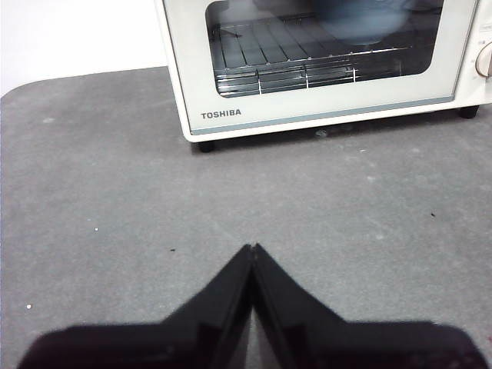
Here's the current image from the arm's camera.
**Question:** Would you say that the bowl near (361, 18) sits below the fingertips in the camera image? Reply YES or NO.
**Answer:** NO

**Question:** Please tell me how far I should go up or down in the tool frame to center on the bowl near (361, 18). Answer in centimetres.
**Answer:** up by 10 cm

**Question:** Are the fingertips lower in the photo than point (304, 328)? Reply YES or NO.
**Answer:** NO

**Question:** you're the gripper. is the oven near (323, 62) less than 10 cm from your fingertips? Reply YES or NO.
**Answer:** NO

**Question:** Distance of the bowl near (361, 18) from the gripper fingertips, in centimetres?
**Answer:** 30 cm

